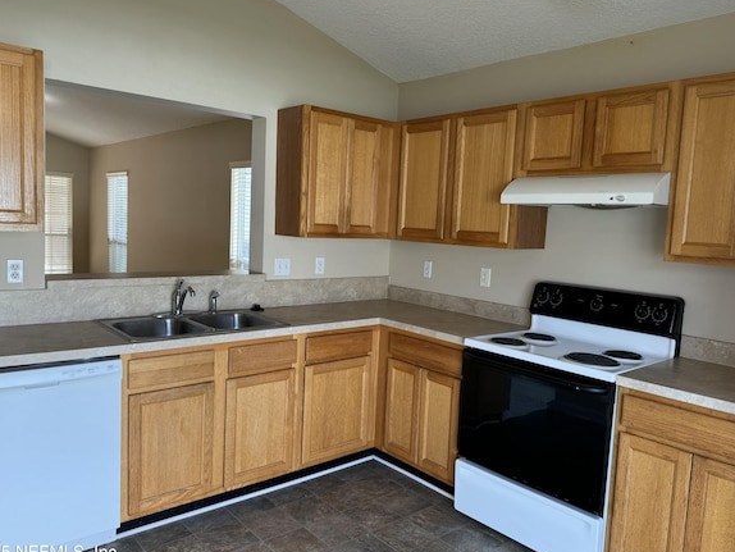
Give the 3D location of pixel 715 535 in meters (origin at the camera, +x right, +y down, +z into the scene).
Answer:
(1.26, 0.94, 2.06)

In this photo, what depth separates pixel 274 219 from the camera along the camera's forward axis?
3.51m

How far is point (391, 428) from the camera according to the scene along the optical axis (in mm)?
3361

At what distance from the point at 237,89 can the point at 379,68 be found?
110cm

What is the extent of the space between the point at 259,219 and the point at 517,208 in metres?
1.56

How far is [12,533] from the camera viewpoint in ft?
7.22

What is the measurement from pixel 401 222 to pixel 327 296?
0.71m

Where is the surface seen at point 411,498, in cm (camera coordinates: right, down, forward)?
(24, 120, 307)

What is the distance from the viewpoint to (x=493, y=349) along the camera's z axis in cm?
275

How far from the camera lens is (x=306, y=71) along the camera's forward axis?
11.7 ft

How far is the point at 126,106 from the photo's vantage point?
18.8 ft

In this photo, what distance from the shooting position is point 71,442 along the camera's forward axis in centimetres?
230

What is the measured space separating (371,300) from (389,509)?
1.51 meters

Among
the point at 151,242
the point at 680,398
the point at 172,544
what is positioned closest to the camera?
the point at 680,398

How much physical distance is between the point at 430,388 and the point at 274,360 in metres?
0.87

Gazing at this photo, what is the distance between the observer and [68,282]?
2.77 metres

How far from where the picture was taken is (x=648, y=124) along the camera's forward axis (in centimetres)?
245

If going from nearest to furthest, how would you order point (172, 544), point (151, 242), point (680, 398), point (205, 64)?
point (680, 398) < point (172, 544) < point (205, 64) < point (151, 242)

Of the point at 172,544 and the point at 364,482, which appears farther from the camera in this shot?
the point at 364,482

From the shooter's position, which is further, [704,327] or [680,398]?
[704,327]

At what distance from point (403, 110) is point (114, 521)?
10.0 ft

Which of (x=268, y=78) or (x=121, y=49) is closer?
(x=121, y=49)

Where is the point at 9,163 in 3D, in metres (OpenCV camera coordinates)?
(-1.43, -0.45, 2.26)
